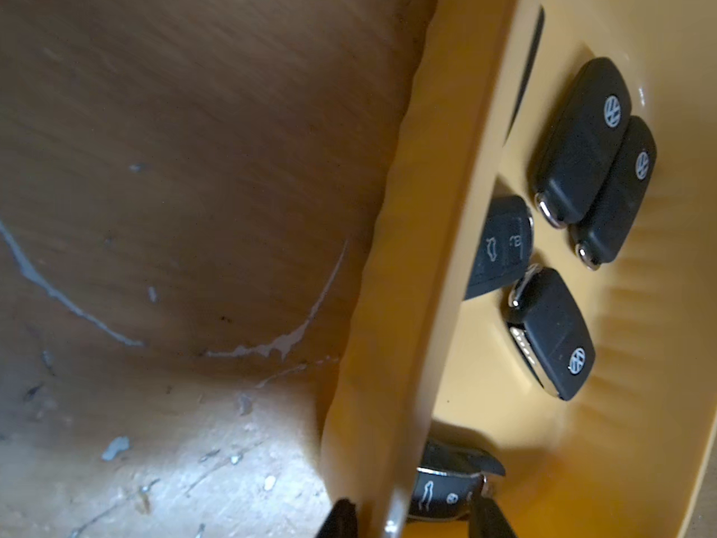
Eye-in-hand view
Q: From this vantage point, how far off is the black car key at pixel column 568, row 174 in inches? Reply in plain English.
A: Maybe 6.3 inches.
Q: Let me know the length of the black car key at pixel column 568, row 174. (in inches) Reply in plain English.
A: close to 2.7 inches
